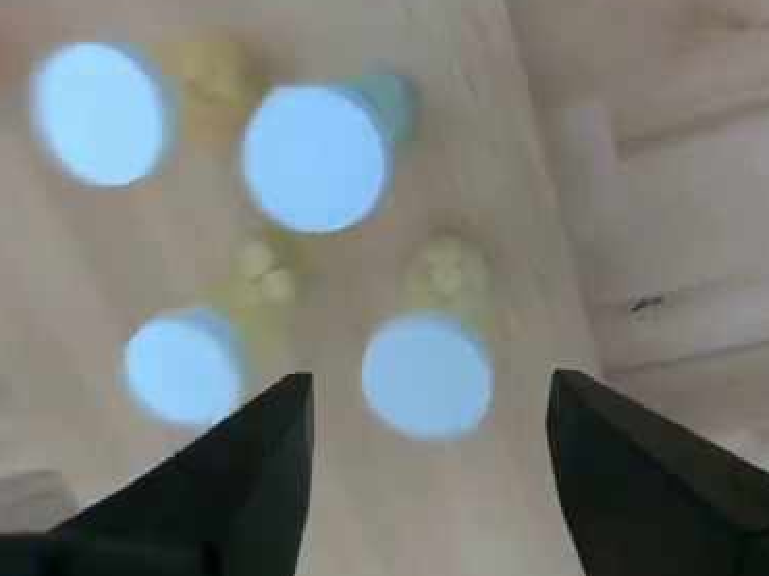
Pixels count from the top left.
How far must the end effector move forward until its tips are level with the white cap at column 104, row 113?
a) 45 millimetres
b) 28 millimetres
b) 28 millimetres
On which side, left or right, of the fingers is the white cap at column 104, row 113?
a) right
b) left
b) left
